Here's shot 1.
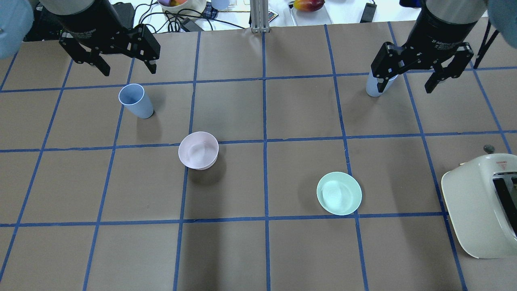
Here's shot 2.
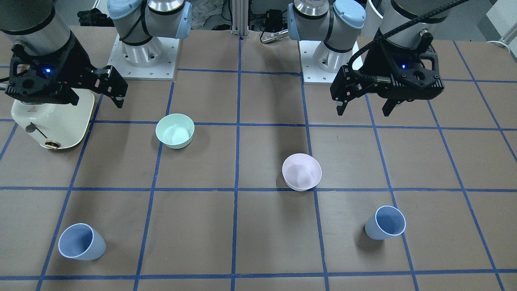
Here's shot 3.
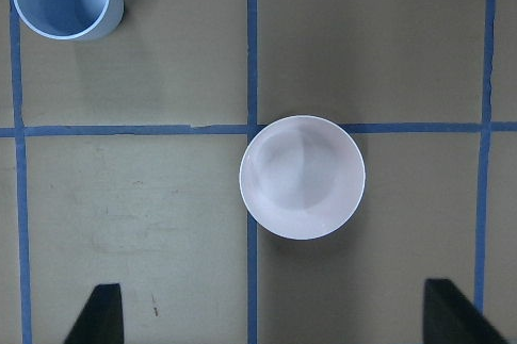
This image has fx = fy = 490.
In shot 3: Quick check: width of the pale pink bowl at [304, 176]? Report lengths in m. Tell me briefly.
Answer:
The pale pink bowl at [304, 176]: about 0.122 m.
